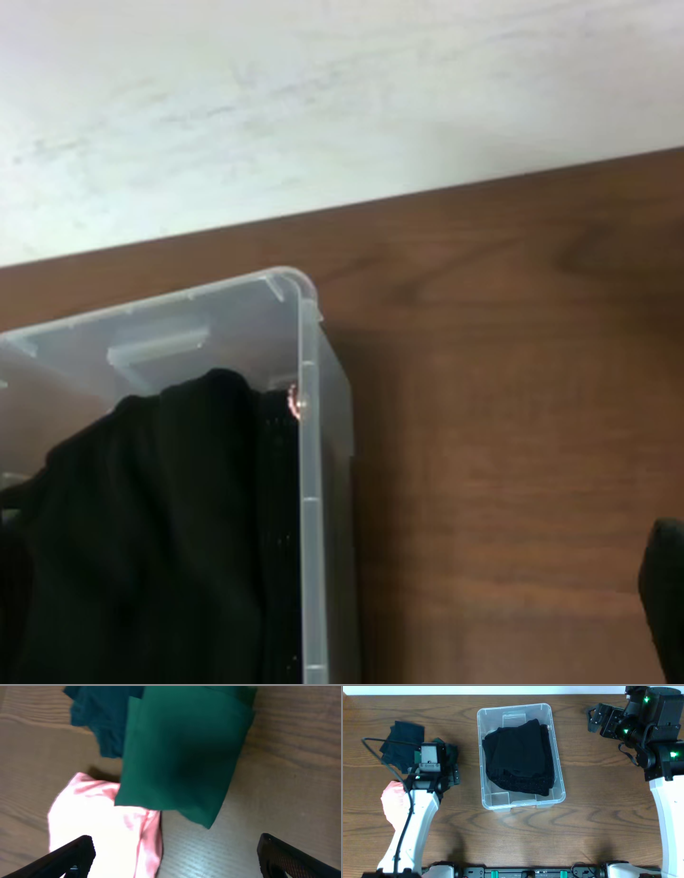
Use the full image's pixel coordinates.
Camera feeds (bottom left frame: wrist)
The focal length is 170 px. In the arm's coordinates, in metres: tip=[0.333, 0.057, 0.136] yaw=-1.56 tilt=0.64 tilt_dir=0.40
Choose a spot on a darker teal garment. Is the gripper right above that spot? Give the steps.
Darker teal garment: at (101, 713)
Going straight down, the gripper lands at: (198, 822)
Gap right in the image ≈ -0.143 m
Gap up in the image ≈ 0.159 m
Image right, in the arm's axes = (cos(yaw), sin(yaw)) = (cos(-1.56), sin(-1.56)) = (0.011, -1.000)
Image up, in the arm's axes = (-sin(yaw), cos(yaw)) = (1.000, 0.011)
Move = gap right * image right + gap up * image up = -0.143 * (0.011, -1.000) + 0.159 * (1.000, 0.011) = (0.157, 0.145) m
New position = tip + move = (0.333, 0.057) + (0.157, 0.145) = (0.490, 0.202) m
Distance to move = sqrt(0.157^2 + 0.145^2) = 0.214 m
Lined up (within 0.02 m)? 0.214 >= 0.02, so no
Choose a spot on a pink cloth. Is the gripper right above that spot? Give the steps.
Pink cloth: at (95, 830)
Going straight down, the gripper lands at: (198, 822)
Gap right in the image ≈ -0.129 m
Gap up in the image ≈ -0.013 m
Image right, in the arm's axes = (cos(yaw), sin(yaw)) = (cos(-1.56), sin(-1.56)) = (0.011, -1.000)
Image up, in the arm's axes = (-sin(yaw), cos(yaw)) = (1.000, 0.011)
Move = gap right * image right + gap up * image up = -0.129 * (0.011, -1.000) + (-0.013) * (1.000, 0.011) = (-0.014, 0.129) m
New position = tip + move = (0.333, 0.057) + (-0.014, 0.129) = (0.319, 0.186) m
Distance to move = sqrt((-0.014)^2 + 0.129^2) = 0.130 m
Lined up (within 0.02 m)? 0.130 >= 0.02, so no
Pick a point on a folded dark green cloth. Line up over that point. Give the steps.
Folded dark green cloth: at (181, 749)
Going straight down, the gripper lands at: (198, 822)
Gap right in the image ≈ -0.010 m
Gap up in the image ≈ 0.078 m
Image right, in the arm's axes = (cos(yaw), sin(yaw)) = (cos(-1.56), sin(-1.56)) = (0.011, -1.000)
Image up, in the arm's axes = (-sin(yaw), cos(yaw)) = (1.000, 0.011)
Move = gap right * image right + gap up * image up = -0.010 * (0.011, -1.000) + 0.078 * (1.000, 0.011) = (0.078, 0.011) m
New position = tip + move = (0.333, 0.057) + (0.078, 0.011) = (0.411, 0.068) m
Distance to move = sqrt(0.078^2 + 0.011^2) = 0.079 m
Lined up already (within 0.02 m)? 0.079 >= 0.02, so no
